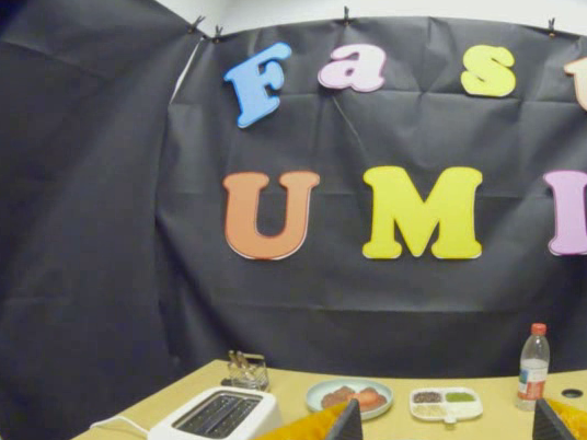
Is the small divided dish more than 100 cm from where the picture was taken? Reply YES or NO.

NO.

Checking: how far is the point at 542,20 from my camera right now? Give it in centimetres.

92.4 cm.

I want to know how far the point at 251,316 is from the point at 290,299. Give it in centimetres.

15.2 cm.

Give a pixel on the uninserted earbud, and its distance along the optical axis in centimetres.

I don't see the uninserted earbud anywhere in the frame.

